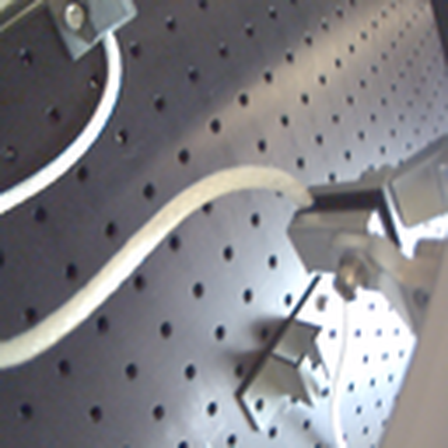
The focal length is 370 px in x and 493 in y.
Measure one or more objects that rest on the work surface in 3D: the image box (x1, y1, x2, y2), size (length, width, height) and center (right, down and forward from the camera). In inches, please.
silver metal bracket: [238, 308, 329, 430], [2.5, 2.1, 1.1], [1.9, 3.2, 8.9] in

